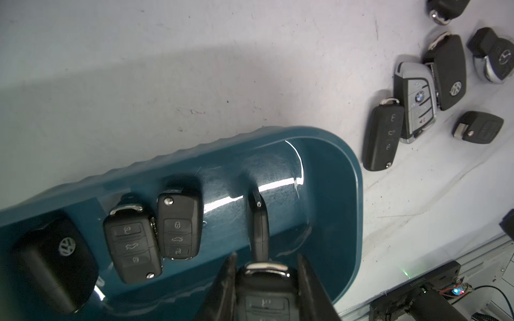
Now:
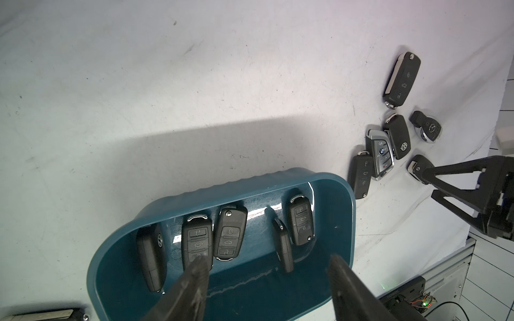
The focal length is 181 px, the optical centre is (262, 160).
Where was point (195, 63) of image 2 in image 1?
out of view
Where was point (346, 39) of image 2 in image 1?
out of view
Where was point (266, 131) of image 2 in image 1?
[229, 69]
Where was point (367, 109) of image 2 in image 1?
[399, 28]
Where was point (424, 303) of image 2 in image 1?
[456, 290]
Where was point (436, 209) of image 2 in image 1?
[487, 181]
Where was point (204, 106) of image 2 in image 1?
[110, 22]
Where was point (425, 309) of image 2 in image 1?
[456, 297]
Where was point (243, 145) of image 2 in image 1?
[193, 93]
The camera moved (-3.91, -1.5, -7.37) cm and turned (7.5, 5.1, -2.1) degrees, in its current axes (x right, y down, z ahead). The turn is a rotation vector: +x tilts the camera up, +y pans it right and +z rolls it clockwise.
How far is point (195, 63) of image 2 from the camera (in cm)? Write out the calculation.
Same point in image 1: out of view, so can't triangulate
Depth ~ 17.1 cm
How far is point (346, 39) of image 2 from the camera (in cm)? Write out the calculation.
Same point in image 1: out of view, so can't triangulate
Depth ~ 21.6 cm
